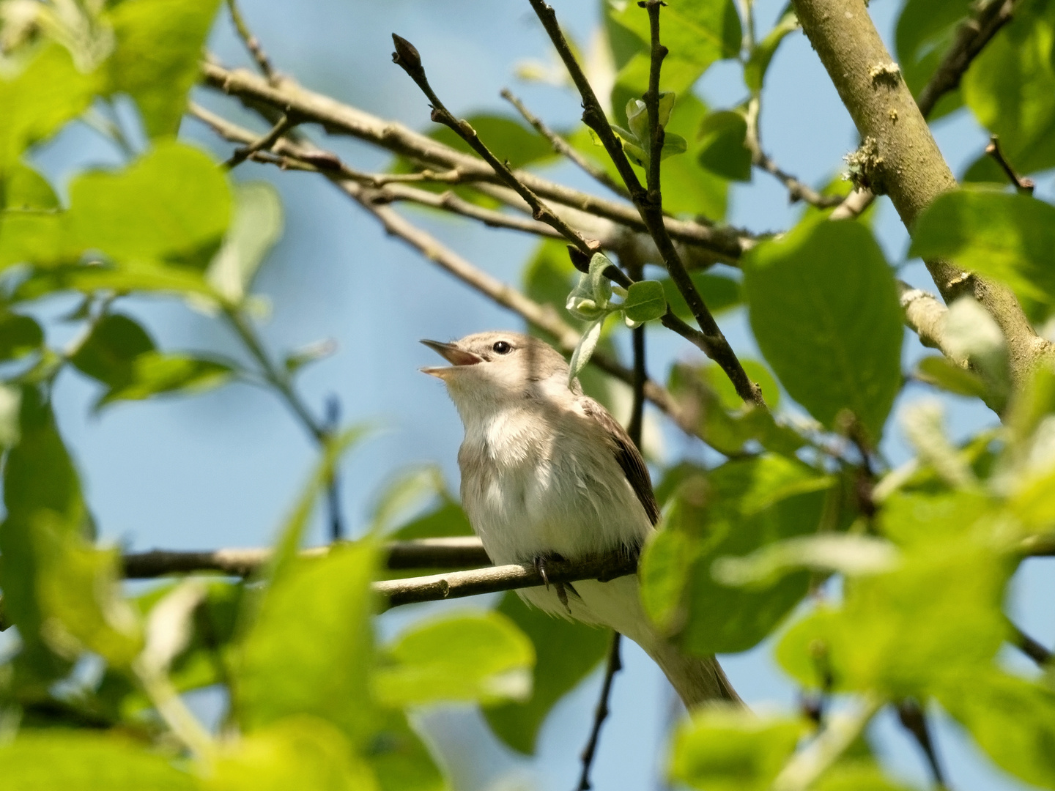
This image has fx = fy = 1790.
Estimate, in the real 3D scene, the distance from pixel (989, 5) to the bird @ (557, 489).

Approx. 0.199 m

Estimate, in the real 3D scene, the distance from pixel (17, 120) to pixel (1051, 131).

Approx. 0.262 m

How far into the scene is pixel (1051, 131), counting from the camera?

Approx. 0.441 m

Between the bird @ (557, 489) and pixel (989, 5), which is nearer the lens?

Pixel (989, 5)

